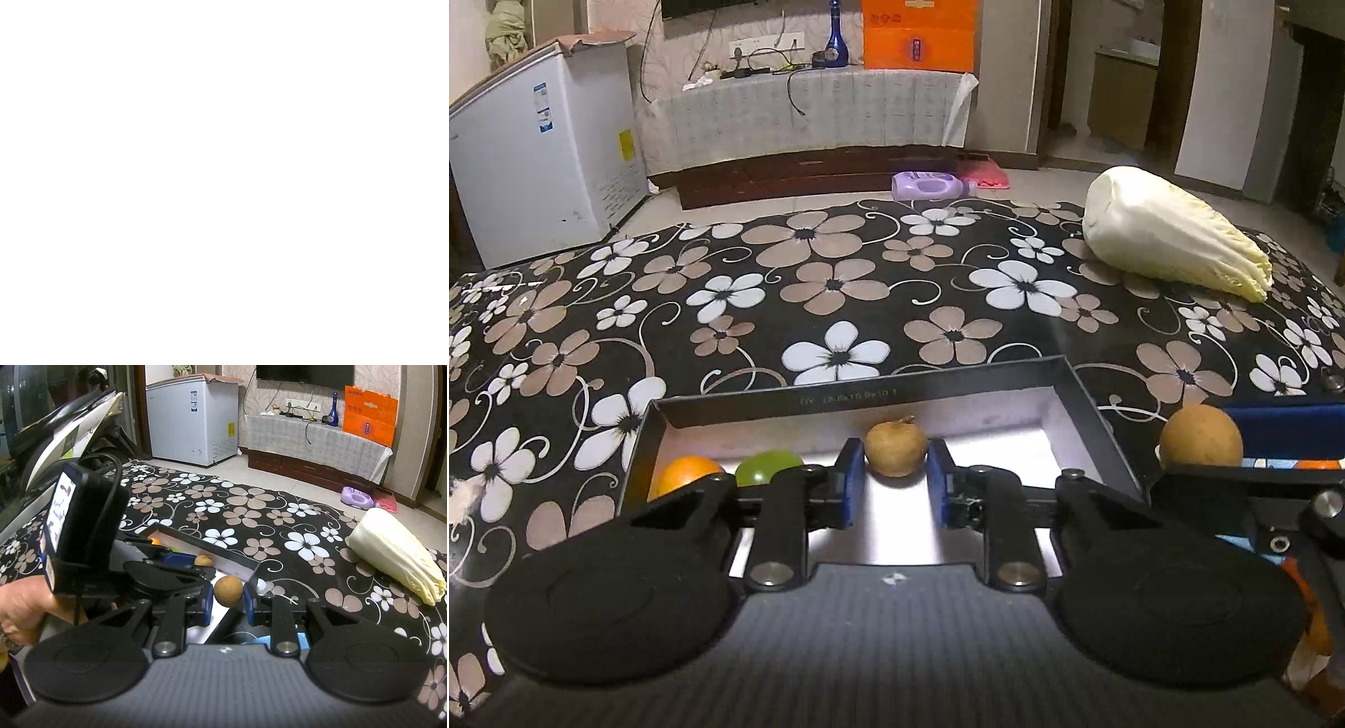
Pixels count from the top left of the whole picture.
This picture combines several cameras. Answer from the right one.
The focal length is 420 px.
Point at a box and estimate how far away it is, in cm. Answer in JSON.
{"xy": [1094, 415], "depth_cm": 14.6}
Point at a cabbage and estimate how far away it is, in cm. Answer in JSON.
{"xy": [1175, 241], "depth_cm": 26.2}
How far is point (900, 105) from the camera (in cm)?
136.4
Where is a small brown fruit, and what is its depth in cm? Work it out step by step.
Position in the image: (897, 447)
Edge pixels: (890, 420), (903, 478)
Apparent span = √((903 - 890)² + (478 - 420)²) = 59 px
Real span ≈ 2.4 cm
Depth = focal length × real span / apparent span = 420 × 2.4 / 59 = 17.1 cm
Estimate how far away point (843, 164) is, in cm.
150.4
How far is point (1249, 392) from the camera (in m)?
0.209
